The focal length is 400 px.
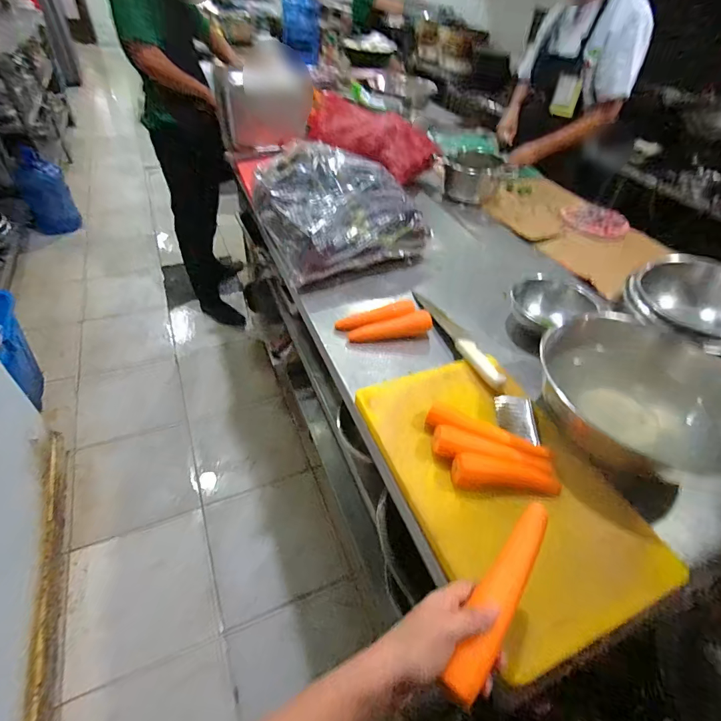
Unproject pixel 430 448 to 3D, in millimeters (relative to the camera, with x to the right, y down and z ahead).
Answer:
(110, 140, 640)

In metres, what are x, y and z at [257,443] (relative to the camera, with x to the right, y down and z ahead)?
(-0.414, 0.333, 1.622)

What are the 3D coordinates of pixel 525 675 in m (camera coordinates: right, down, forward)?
(0.185, 0.353, 0.454)

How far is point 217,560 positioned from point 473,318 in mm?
1154

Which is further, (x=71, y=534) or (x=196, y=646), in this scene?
(x=71, y=534)

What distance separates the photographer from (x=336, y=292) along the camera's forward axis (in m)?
1.01

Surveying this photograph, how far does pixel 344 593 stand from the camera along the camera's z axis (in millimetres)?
1285

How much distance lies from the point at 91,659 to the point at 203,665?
12.19 inches

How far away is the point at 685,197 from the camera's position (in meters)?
2.19

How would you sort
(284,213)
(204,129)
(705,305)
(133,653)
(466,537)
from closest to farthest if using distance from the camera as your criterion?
(466,537) < (705,305) < (284,213) < (133,653) < (204,129)

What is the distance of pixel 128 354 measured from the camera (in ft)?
5.86

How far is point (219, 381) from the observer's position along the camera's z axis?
197.2cm

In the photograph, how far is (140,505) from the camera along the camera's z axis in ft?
4.82

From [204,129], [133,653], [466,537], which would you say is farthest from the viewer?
[204,129]

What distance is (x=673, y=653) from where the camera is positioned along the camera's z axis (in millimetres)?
1259

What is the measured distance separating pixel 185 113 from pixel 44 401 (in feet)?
4.62

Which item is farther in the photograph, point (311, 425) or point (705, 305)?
point (311, 425)

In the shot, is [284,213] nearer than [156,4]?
Yes

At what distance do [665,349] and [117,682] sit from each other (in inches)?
60.90

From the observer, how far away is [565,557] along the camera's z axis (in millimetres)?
547

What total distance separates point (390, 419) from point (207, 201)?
1885 mm

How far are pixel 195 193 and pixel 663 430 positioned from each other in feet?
6.88

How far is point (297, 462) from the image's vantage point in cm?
158.6
